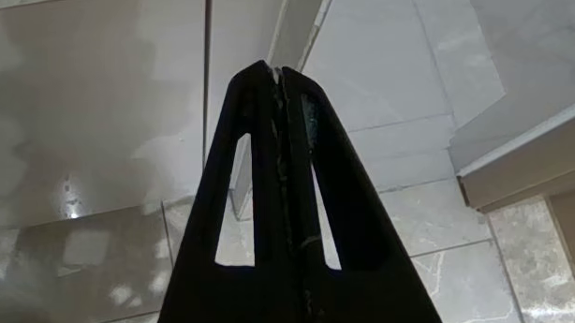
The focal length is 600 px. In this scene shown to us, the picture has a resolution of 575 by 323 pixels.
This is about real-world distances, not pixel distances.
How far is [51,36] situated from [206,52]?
0.403 ft

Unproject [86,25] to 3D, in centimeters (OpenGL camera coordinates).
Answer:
(-12.1, 8.2, -35.1)

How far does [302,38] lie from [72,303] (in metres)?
0.74

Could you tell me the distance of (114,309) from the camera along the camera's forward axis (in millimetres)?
977

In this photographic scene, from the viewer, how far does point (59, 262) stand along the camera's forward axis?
3.170 ft

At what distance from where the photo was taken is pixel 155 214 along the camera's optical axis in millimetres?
994

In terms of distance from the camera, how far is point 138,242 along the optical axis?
98.7 cm

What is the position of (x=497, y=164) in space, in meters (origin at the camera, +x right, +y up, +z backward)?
(0.313, -0.002, -0.958)

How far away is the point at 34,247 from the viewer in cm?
96.1

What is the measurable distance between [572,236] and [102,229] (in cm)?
76.0

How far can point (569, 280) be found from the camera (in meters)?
1.08

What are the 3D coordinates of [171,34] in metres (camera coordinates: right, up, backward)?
(-0.076, 0.084, -0.391)

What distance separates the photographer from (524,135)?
2.835 feet

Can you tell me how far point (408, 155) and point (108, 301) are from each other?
1.724ft

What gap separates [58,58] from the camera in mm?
383

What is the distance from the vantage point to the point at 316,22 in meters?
0.36

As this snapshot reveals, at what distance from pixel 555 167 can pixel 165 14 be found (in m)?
0.66
